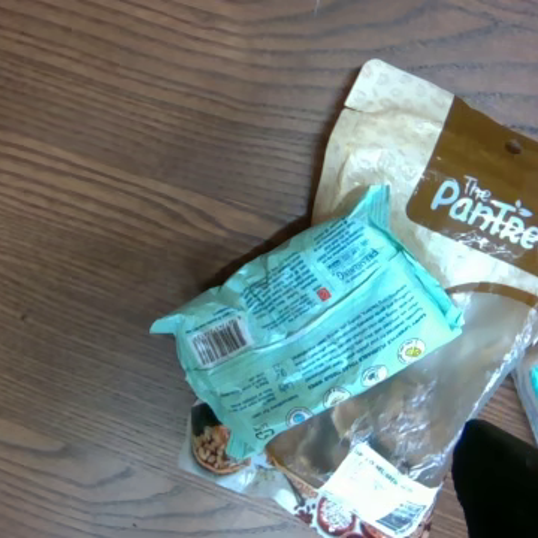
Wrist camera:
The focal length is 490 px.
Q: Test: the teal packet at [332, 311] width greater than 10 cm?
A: No.
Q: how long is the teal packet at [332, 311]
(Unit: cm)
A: 11.5
